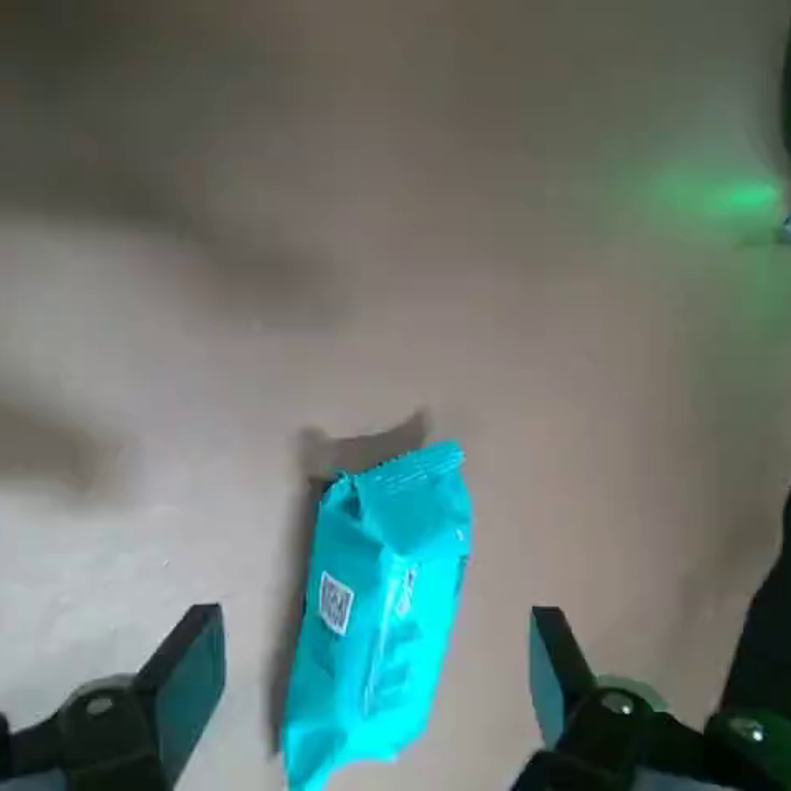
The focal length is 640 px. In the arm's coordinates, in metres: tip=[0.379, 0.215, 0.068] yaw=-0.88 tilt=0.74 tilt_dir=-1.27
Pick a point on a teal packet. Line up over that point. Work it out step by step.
Teal packet: at (393, 528)
Where the gripper would land: (263, 519)
Offset right in the image ≈ 0.030 m
Offset up in the image ≈ -0.001 m
Image right, in the arm's axes = (cos(yaw), sin(yaw)) = (cos(-0.88), sin(-0.88)) = (0.637, -0.771)
Image up, in the arm's axes = (-sin(yaw), cos(yaw)) = (0.771, 0.637)
Move = offset right * image right + offset up * image up = 0.030 * (0.637, -0.771) + (-0.001) * (0.771, 0.637) = (0.018, -0.024) m
Goal = tip + move = (0.379, 0.215) + (0.018, -0.024) = (0.397, 0.191) m
Length of the move = sqrt(0.018^2 + (-0.024)^2) = 0.030 m
Lined up before moving (within 0.02 m)? 0.030 >= 0.02, so no
